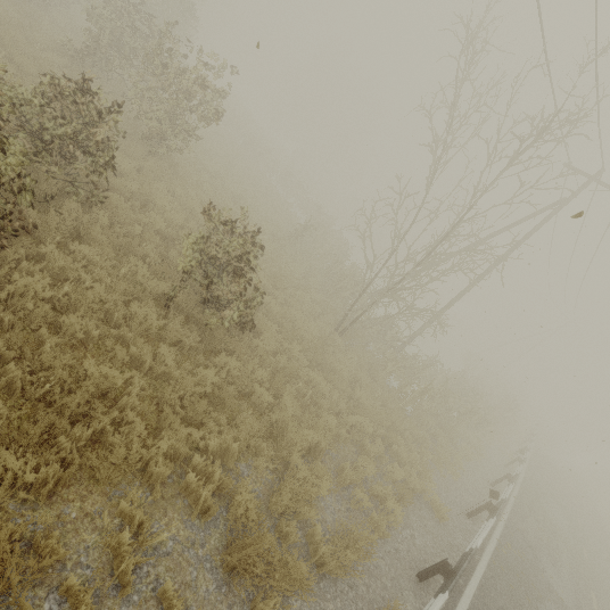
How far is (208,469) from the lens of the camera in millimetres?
5359

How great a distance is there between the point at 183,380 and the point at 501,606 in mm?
9205

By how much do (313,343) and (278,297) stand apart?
2.39 meters

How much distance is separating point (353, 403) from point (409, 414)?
4801 mm

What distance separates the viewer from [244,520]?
4788 mm

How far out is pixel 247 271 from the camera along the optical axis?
766 centimetres

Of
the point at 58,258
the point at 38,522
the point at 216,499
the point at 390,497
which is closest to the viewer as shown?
the point at 38,522

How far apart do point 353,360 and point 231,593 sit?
8999 mm

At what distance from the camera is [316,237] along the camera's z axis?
21.5 meters

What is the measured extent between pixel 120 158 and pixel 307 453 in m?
9.45

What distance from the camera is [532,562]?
41.3 feet

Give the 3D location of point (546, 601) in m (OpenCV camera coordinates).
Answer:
(6.81, 8.37, 11.24)

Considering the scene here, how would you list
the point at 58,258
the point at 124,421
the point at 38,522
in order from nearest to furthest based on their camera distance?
1. the point at 38,522
2. the point at 124,421
3. the point at 58,258

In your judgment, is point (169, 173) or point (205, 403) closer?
point (205, 403)

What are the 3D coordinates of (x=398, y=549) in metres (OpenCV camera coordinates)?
(1.92, 5.04, 7.96)

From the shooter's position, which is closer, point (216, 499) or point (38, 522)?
point (38, 522)

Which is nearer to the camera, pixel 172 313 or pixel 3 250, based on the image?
pixel 3 250

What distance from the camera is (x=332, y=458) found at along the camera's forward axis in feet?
27.8

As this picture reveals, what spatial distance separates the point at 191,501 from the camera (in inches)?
197

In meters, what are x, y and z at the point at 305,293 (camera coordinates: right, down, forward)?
(-0.01, -0.50, 14.35)

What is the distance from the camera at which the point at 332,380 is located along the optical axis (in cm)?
1129
